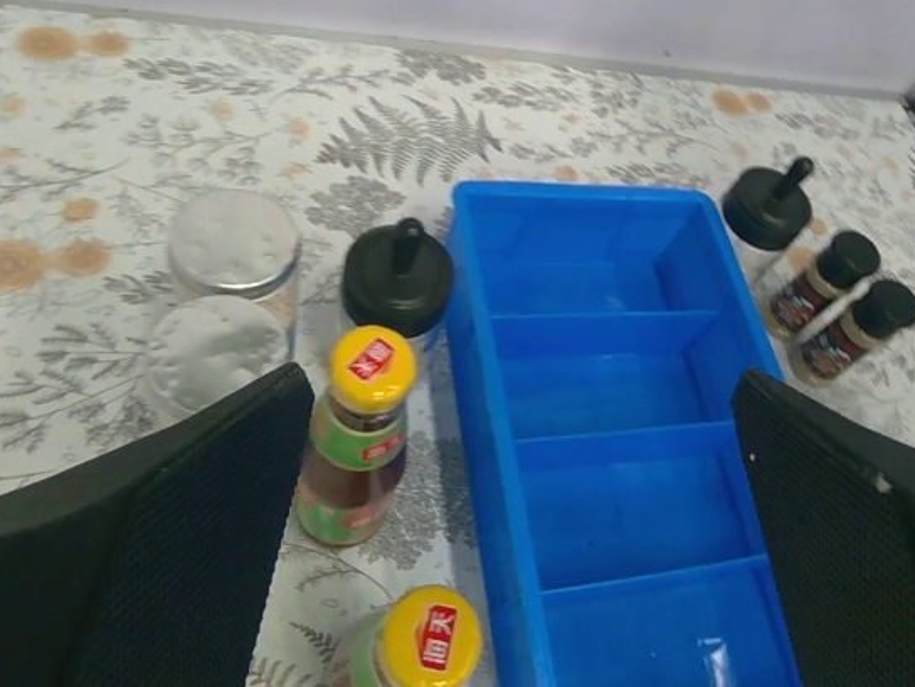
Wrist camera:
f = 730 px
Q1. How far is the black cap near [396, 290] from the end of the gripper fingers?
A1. 249 mm

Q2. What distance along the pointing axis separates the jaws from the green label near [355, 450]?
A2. 61 mm

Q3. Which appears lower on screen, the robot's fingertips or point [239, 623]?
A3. point [239, 623]

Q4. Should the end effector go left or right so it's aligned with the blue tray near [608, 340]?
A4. right

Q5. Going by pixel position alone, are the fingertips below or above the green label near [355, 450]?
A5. above

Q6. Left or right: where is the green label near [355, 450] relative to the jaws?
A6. left

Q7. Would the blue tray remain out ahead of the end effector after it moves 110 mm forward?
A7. yes

